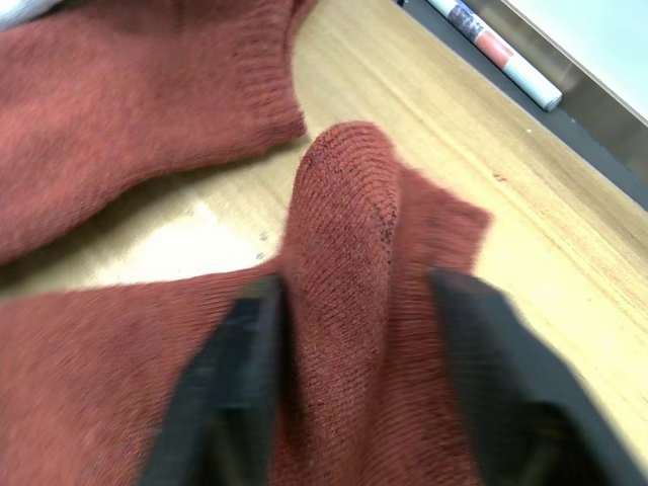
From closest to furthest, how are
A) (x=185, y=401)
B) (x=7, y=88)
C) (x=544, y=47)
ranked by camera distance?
(x=185, y=401)
(x=7, y=88)
(x=544, y=47)

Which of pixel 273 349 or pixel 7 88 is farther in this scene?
pixel 7 88

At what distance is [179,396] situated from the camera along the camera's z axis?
63 millimetres

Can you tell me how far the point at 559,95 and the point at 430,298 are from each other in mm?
1120

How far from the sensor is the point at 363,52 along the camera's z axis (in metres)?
0.148

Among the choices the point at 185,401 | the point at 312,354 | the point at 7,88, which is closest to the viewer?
the point at 185,401

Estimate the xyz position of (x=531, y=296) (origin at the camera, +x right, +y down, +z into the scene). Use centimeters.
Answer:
(6.5, 1.8, 12.2)

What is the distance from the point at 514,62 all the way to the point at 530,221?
106.0 cm

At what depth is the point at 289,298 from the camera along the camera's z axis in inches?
3.55

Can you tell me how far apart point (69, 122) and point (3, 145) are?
0.018m

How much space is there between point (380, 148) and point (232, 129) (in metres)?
0.057

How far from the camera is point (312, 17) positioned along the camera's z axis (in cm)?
15.0

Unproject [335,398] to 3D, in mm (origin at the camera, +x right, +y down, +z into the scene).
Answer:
(2, 33, 81)

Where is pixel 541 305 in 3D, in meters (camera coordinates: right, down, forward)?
(0.068, 0.020, 0.122)

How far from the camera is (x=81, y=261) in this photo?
0.112 m

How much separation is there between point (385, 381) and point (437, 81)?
0.368 ft

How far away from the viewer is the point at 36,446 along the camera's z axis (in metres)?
0.084

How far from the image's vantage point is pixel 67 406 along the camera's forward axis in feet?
0.284

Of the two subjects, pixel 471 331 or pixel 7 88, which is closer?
pixel 471 331

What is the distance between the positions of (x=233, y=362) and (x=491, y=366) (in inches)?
1.76

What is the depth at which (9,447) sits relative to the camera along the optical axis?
3.32 inches

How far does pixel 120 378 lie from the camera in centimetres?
9.1
